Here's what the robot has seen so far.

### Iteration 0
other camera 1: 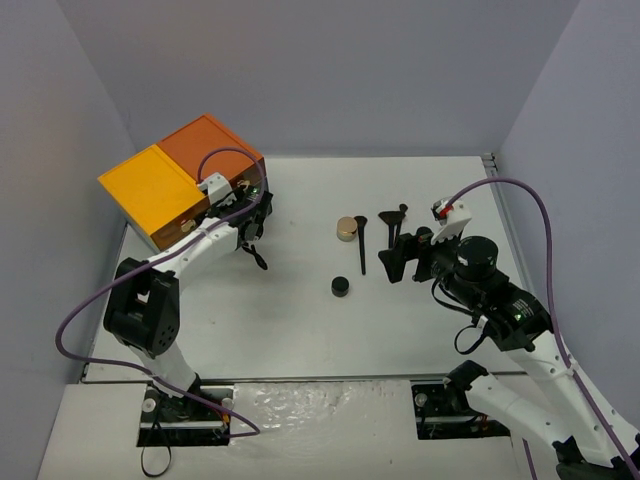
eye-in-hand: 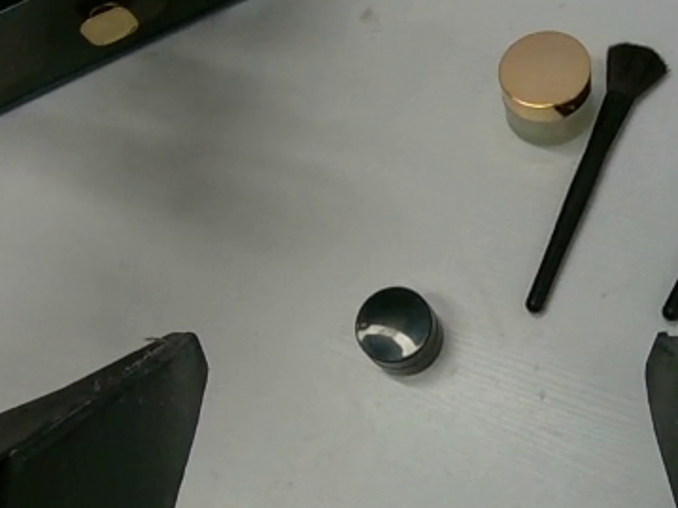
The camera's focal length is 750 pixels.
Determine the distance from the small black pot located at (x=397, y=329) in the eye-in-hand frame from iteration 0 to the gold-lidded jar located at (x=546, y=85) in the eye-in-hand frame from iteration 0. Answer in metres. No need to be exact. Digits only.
0.17


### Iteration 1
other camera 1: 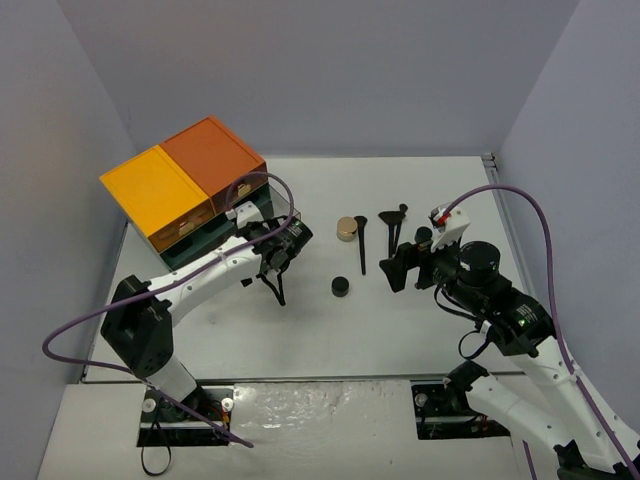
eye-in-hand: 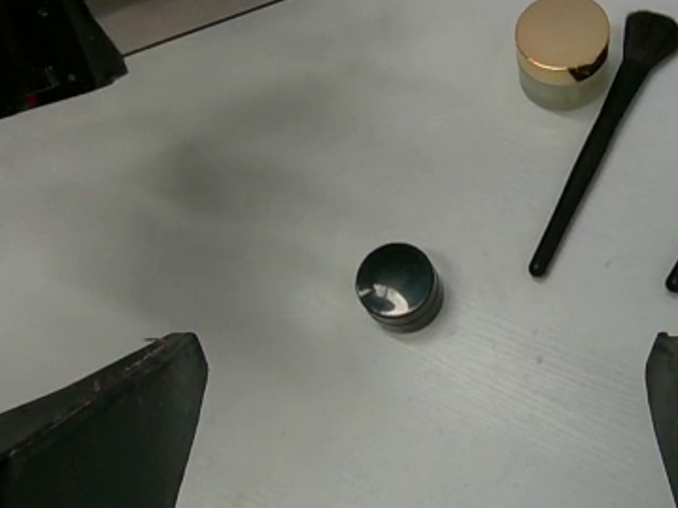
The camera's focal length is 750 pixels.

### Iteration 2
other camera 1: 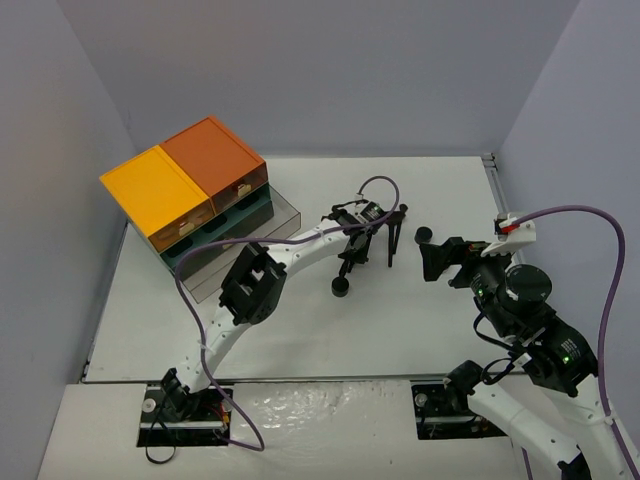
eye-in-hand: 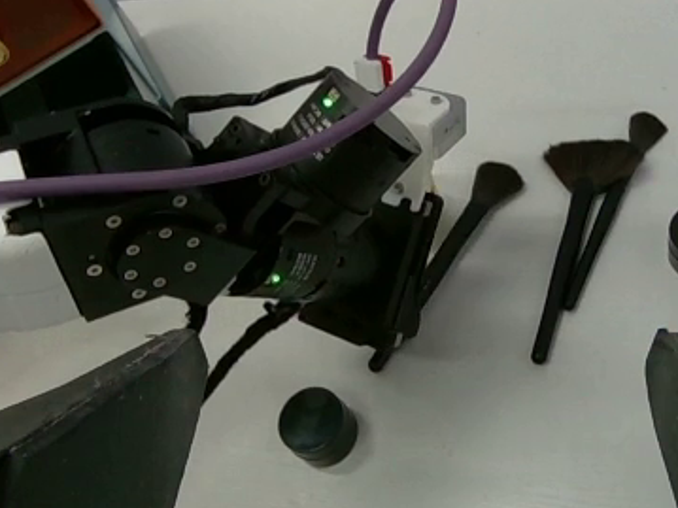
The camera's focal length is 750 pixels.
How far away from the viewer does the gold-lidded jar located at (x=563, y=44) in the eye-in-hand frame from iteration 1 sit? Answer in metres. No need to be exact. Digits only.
0.43

